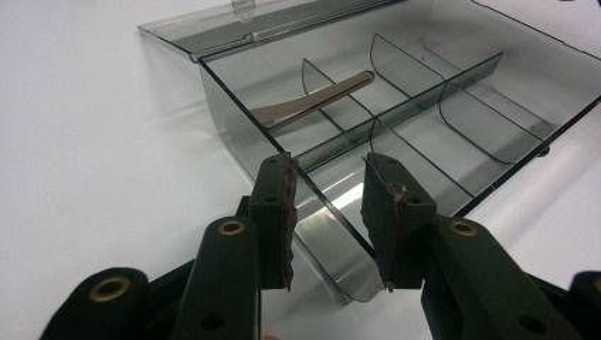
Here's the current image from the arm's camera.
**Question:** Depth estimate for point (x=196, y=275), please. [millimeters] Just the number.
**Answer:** 57

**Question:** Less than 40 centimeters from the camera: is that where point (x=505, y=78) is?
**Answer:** Yep

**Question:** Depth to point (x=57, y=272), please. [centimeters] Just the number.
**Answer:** 12.2

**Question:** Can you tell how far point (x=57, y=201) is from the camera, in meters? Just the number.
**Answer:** 0.142

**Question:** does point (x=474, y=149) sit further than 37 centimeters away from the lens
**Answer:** Nope

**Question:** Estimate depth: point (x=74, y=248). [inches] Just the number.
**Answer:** 5.1

